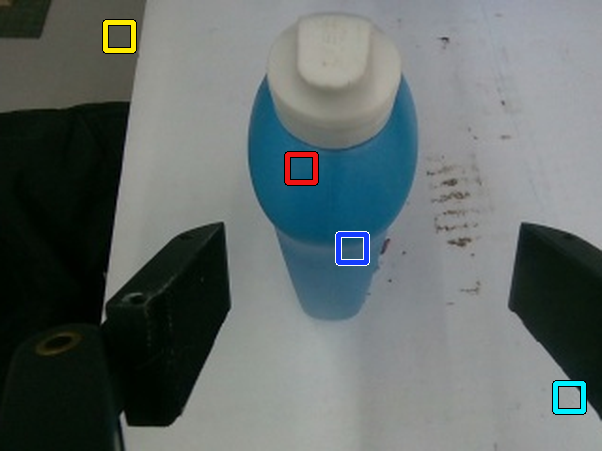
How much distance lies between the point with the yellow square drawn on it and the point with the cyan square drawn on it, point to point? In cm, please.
Approximately 139.7 centimeters.
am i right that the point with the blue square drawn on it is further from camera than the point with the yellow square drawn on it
no
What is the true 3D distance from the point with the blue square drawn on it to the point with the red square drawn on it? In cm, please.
About 3.2 centimeters apart.
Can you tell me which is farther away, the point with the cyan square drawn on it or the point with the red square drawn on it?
That would be the point with the cyan square drawn on it.
